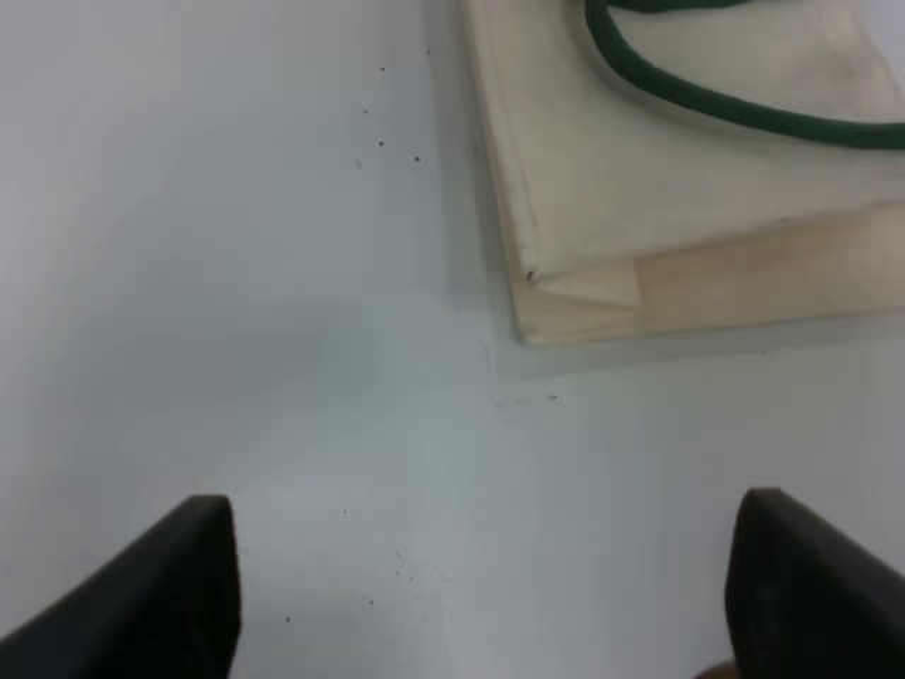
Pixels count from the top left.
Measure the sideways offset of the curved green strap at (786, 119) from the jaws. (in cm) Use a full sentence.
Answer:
The side offset from the fingertips to the curved green strap at (786, 119) works out to 14.2 centimeters right.
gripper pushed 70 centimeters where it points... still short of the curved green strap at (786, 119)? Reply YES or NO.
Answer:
NO
